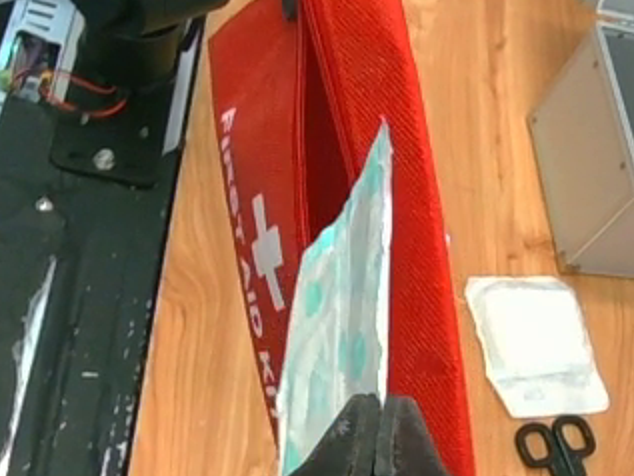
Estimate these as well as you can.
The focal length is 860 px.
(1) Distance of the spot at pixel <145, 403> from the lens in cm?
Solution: 53.0
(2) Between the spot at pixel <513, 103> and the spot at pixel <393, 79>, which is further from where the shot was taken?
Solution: spot at pixel <513, 103>
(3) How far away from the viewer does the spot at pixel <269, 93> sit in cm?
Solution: 28.2
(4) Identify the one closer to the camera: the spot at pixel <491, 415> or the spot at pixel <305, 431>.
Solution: spot at pixel <305, 431>
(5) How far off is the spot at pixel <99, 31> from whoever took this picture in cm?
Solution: 56.8
